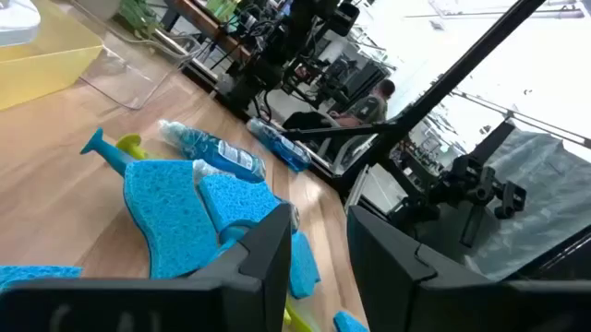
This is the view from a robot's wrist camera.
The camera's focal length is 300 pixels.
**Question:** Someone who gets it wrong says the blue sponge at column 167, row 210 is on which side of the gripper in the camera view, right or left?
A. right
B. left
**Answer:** A

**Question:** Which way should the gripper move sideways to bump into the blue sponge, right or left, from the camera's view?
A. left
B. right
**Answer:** A

